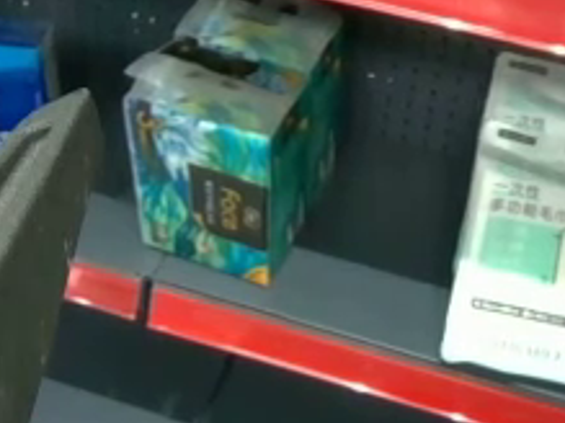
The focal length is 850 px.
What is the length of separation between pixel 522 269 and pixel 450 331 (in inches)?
3.44

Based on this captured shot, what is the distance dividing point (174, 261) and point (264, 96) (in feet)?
0.665

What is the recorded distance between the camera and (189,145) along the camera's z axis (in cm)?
71.9

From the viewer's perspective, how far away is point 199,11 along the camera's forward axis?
0.782 m

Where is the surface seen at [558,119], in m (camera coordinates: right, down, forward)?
(0.279, -0.091, 0.821)

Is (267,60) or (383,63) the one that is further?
(383,63)

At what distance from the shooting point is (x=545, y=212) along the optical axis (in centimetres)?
76.7

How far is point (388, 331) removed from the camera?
77.8cm

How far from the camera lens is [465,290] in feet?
2.469

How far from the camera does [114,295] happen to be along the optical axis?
0.822m

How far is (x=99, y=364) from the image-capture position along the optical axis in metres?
1.164

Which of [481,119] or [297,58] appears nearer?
[297,58]

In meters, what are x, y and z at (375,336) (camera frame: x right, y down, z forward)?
(0.088, 0.113, 0.772)

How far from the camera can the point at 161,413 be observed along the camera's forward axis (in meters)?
1.116

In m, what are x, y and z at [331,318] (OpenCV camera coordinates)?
(0.048, 0.098, 0.785)

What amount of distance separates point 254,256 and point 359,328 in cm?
11.7

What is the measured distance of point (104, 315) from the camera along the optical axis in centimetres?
121.7

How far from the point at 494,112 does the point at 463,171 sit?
0.390ft

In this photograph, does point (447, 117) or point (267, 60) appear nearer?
point (267, 60)

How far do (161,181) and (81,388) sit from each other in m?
0.476

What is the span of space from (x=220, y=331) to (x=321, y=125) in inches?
8.52
